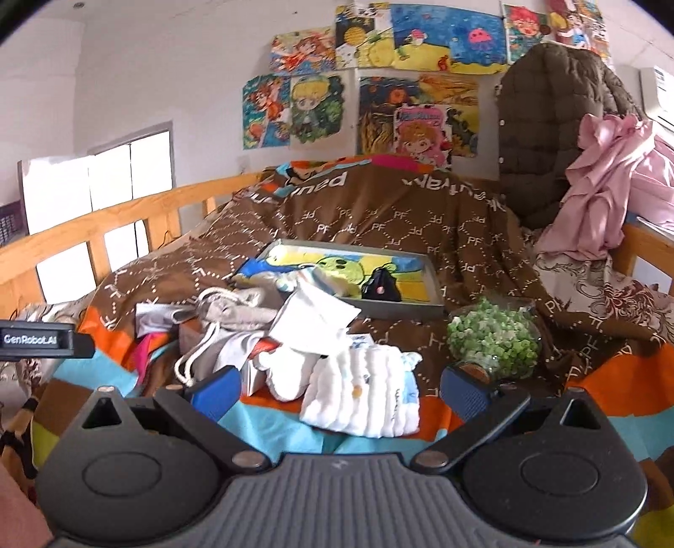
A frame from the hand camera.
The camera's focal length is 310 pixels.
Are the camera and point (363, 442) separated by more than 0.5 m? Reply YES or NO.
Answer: NO.
